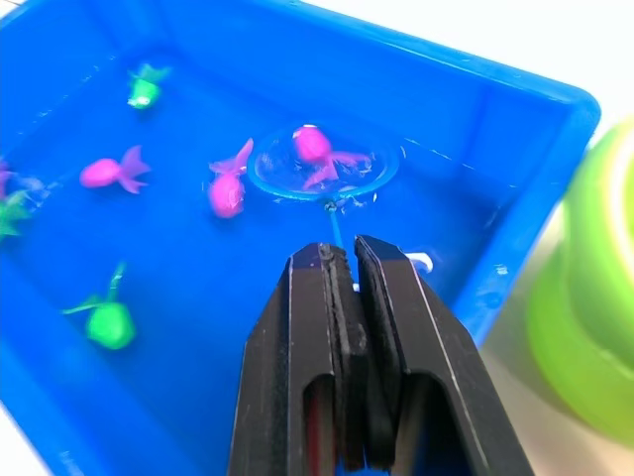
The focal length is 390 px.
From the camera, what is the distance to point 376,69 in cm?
17.9

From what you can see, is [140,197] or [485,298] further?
[140,197]

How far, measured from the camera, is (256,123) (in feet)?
0.770

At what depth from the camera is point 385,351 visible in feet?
0.198

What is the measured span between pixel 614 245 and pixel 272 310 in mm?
84

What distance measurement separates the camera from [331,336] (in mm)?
62

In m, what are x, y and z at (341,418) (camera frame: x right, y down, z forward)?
(0.004, 0.029, 0.062)

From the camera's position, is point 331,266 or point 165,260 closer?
point 331,266

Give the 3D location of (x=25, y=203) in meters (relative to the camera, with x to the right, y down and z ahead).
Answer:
(-0.171, -0.019, 0.227)

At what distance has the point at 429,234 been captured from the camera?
0.602 ft

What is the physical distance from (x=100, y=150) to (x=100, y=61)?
64mm

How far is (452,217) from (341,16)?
107 millimetres

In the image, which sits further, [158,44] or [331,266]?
[158,44]

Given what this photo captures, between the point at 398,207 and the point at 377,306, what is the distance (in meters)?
0.130

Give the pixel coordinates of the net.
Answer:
(322, 164)

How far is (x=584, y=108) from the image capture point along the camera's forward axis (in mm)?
139

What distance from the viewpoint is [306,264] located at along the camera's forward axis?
77 mm

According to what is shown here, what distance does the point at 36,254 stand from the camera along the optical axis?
20.9cm
